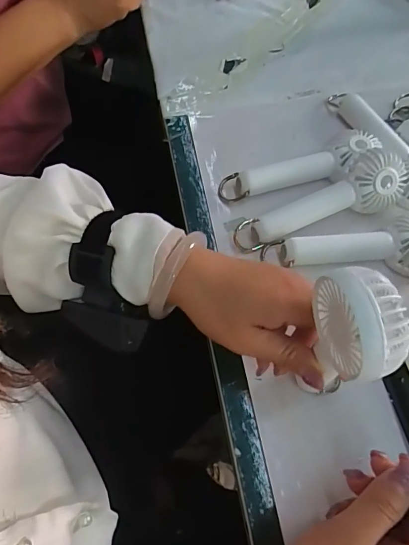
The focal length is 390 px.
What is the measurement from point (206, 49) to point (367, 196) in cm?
26.9

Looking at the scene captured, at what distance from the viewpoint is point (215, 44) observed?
47.6 centimetres

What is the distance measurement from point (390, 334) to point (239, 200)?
0.211 metres

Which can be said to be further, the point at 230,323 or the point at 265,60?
the point at 265,60

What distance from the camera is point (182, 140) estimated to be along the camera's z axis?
417 millimetres

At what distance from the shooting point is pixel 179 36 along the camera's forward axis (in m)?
0.478

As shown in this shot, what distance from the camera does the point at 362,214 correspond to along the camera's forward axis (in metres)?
0.377

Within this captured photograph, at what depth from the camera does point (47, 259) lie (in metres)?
0.285

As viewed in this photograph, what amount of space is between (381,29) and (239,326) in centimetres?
47.1

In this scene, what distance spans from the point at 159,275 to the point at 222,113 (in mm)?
251

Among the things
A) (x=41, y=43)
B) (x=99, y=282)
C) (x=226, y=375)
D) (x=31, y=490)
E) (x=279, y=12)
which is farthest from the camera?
(x=279, y=12)

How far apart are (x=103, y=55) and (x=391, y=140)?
55.15 inches

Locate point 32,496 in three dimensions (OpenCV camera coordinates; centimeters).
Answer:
(-9.5, 12.5, 21.6)

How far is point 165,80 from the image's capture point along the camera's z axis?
44.8cm

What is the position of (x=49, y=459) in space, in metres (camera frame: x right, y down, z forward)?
(-0.095, 0.114, 0.237)

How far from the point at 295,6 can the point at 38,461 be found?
1.898ft

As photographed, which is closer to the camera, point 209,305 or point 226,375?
point 209,305

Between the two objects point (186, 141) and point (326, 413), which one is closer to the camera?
point (326, 413)

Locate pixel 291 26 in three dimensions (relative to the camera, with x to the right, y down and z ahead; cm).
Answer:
(10.8, -30.6, 49.5)

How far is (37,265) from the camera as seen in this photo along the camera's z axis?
0.288 metres

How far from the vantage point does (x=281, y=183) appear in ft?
1.270

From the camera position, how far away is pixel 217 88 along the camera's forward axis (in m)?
0.449

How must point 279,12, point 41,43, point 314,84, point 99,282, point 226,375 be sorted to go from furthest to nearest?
point 279,12
point 314,84
point 41,43
point 226,375
point 99,282
